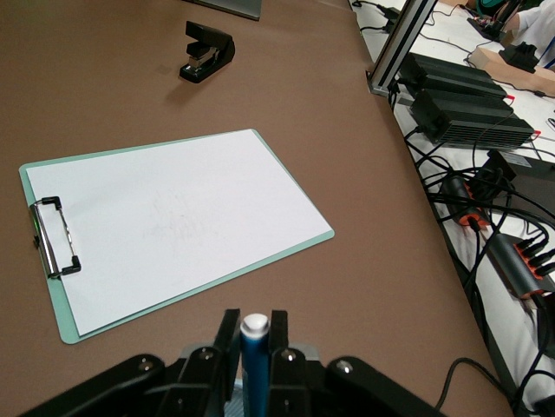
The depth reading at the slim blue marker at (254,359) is 6.1 inches.
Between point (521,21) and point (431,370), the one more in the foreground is point (431,370).
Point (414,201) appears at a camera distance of 20.9 inches.
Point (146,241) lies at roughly 14.0 inches from the camera.
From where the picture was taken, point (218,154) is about 18.6 inches away.
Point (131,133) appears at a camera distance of 17.9 inches.
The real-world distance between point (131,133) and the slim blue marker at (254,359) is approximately 15.6 inches.
